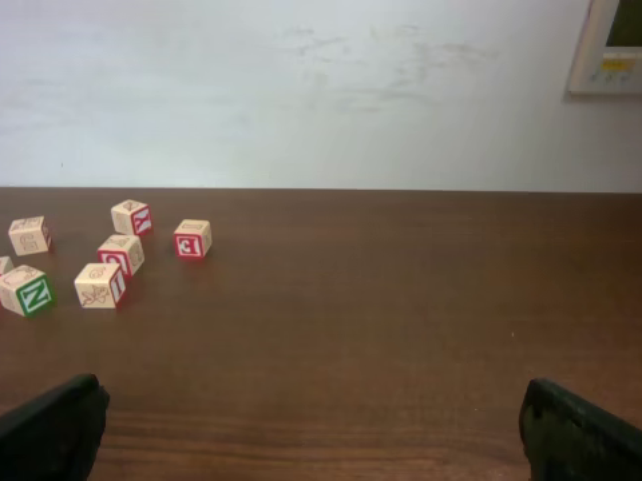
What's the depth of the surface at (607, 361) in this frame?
Estimated at 34.4cm.
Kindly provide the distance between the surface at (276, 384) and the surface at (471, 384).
roughly 14.3cm
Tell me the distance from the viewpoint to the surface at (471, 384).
Its depth is about 32.1cm.
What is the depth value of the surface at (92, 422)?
Estimated at 8.9cm.
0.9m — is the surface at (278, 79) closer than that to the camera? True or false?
true
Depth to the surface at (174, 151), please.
60.1cm or so.
